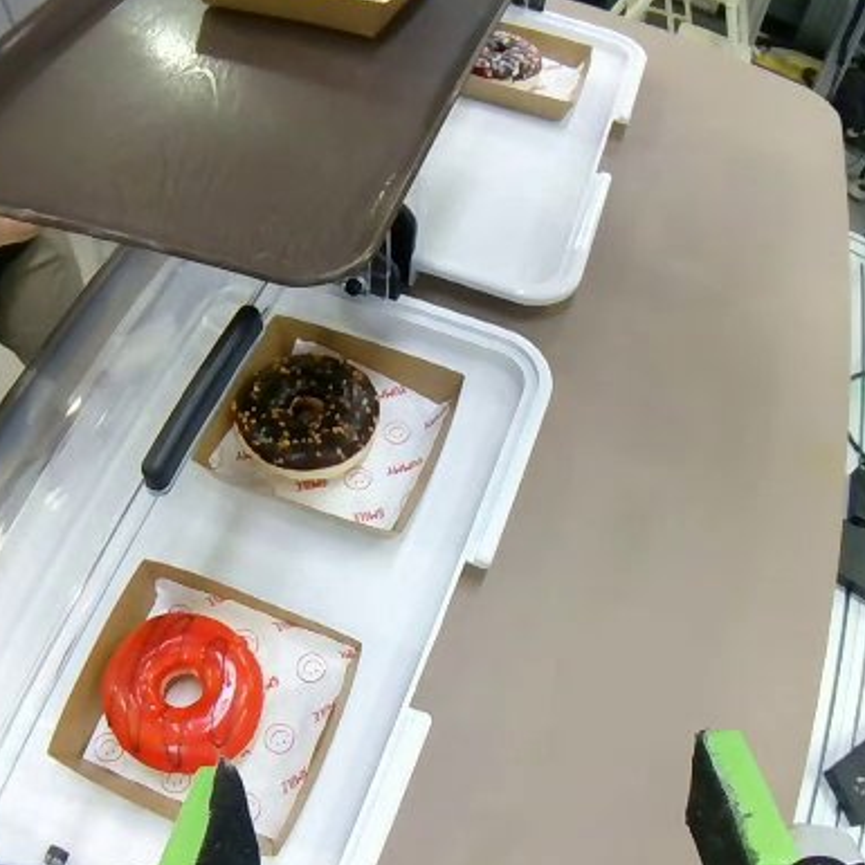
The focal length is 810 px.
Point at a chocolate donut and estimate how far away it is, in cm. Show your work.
Location: (304, 414)
Opposite edges: (255, 455), (363, 374)
Size in the image = sqrt((363 - 255)^2 + (455 - 374)^2) = 135 px
True size ≈ 9.1 cm
Distance = focal length * true size / size in the image = 810 * 9.1 / 135 = 54.6 cm
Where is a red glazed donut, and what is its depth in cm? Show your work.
Location: (169, 738)
Opposite edges: (104, 693), (261, 693)
Size in the image = 261 - 104 = 157 px
True size ≈ 8.8 cm
Distance = focal length * true size / size in the image = 810 * 8.8 / 157 = 45.4 cm
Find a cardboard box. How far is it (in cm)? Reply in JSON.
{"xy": [135, 603], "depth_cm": 46.4}
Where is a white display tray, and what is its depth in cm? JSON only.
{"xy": [511, 194], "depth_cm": 68.5}
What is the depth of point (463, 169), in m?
0.701
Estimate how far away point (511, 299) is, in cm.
62.4
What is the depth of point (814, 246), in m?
0.778
